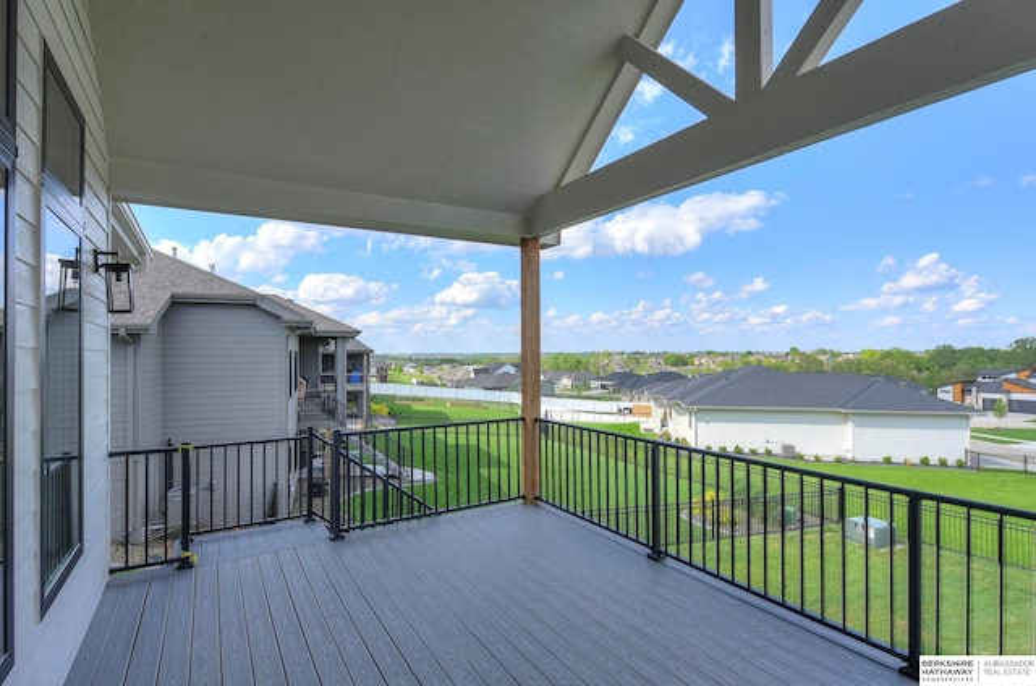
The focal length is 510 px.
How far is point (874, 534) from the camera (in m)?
2.752
